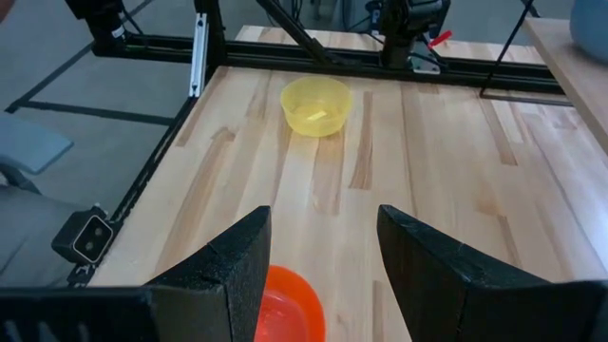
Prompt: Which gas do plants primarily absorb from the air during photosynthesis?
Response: Carbon dioxide

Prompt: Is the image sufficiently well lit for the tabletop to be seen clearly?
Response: Yes, the tabletop is well lit and clearly visible.

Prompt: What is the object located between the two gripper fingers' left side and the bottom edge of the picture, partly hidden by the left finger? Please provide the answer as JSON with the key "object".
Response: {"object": "orange-red bowl"}

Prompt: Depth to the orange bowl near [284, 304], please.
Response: About 13.0 inches from the camera.

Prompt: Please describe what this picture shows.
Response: The picture shows a black gripper above a light wooden tabletop holding a yellow bowl and a partly hidden orange-red bowl, with black metal framing and robotic equipment around the far edge.

